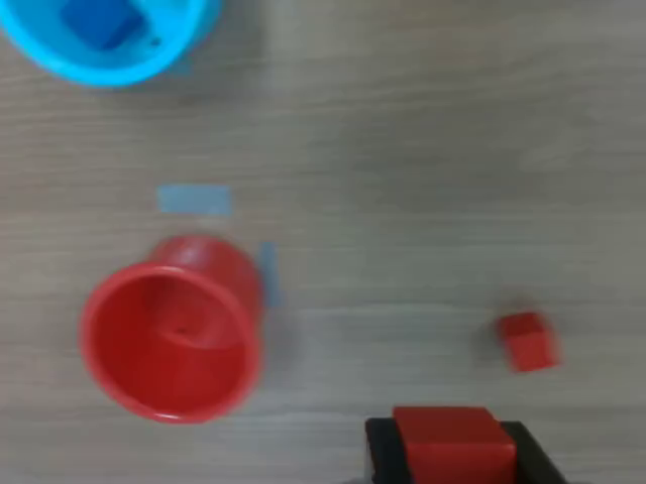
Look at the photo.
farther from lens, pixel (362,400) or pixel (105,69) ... Pixel (362,400)
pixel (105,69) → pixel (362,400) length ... 0.258 metres
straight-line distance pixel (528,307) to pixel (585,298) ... 0.034 metres
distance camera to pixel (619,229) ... 0.361 metres
